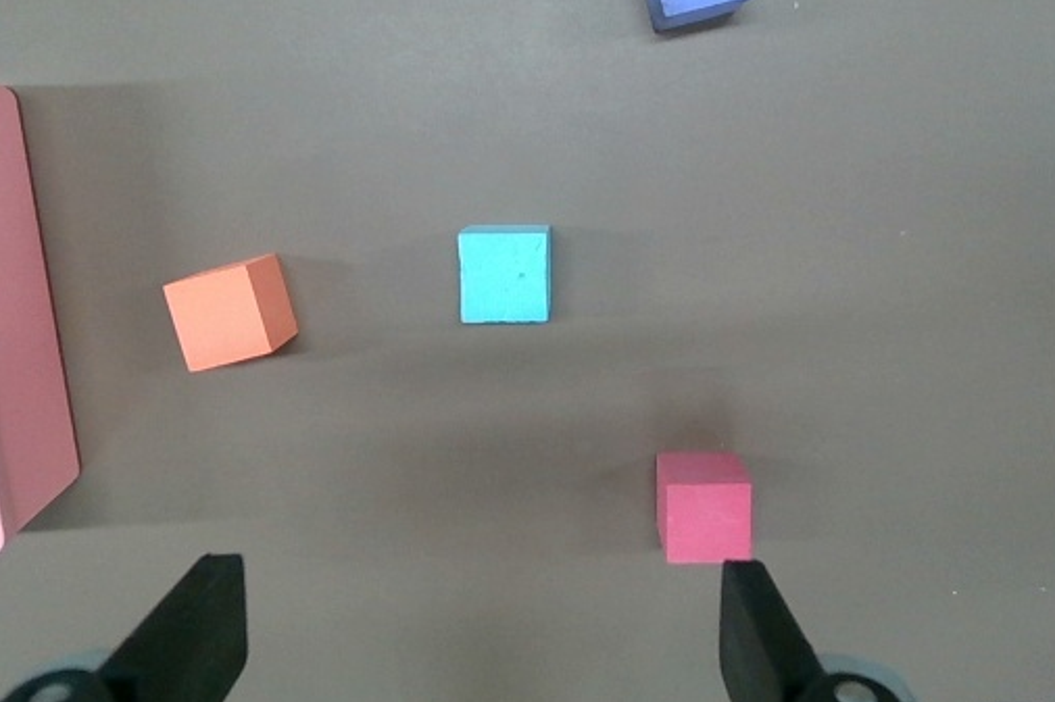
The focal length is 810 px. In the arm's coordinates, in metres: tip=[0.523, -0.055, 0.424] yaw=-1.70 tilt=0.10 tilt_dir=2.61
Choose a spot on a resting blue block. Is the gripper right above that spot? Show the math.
Resting blue block: pixel (501, 257)
Spot straight below the gripper: (544, 266)
Error right in the picture ≈ -0.028 m
Error up in the picture ≈ 0.006 m
Picture right, in the arm's axes = (cos(yaw), sin(yaw)) = (cos(-1.70), sin(-1.70)) = (-0.129, -0.992)
Picture up, in the arm's axes = (-sin(yaw), cos(yaw)) = (0.992, -0.129)
Move = error right × picture right + error up × picture up = -0.028 × (-0.129, -0.992) + 0.006 × (0.992, -0.129) = (0.010, 0.027) m
New position = tip + move = (0.523, -0.055) + (0.010, 0.027) = (0.533, -0.028) m
Distance to move = √(0.010² + 0.027²) = 0.029 m
Lined up (within 0.02 m)? 0.029 ≥ 0.02, so no
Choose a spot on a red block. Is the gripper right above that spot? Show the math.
Red block: pixel (705, 490)
Spot straight below the gripper: (544, 266)
Error right in the picture ≈ 0.108 m
Error up in the picture ≈ -0.156 m
Picture right, in the arm's axes = (cos(yaw), sin(yaw)) = (cos(-1.70), sin(-1.70)) = (-0.129, -0.992)
Picture up, in the arm's axes = (-sin(yaw), cos(yaw)) = (0.992, -0.129)
Move = error right × picture right + error up × picture up = 0.108 × (-0.129, -0.992) + (-0.156) × (0.992, -0.129) = (-0.169, -0.087) m
New position = tip + move = (0.523, -0.055) + (-0.169, -0.087) = (0.354, -0.142) m
Distance to move = √((-0.169)² + (-0.087)²) = 0.190 m
Lined up (within 0.02 m)? 0.190 ≥ 0.02, so no
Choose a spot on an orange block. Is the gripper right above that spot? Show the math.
Orange block: pixel (232, 315)
Spot straight below the gripper: (544, 266)
Error right in the picture ≈ -0.209 m
Error up in the picture ≈ -0.031 m
Picture right, in the arm's axes = (cos(yaw), sin(yaw)) = (cos(-1.70), sin(-1.70)) = (-0.129, -0.992)
Picture up, in the arm's axes = (-sin(yaw), cos(yaw)) = (0.992, -0.129)
Move = error right × picture right + error up × picture up = -0.209 × (-0.129, -0.992) + (-0.031) × (0.992, -0.129) = (-0.004, 0.211) m
New position = tip + move = (0.523, -0.055) + (-0.004, 0.211) = (0.519, 0.156) m
Distance to move = √((-0.004)² + 0.211²) = 0.211 m
Lined up (within 0.02 m)? 0.211 ≥ 0.02, so no
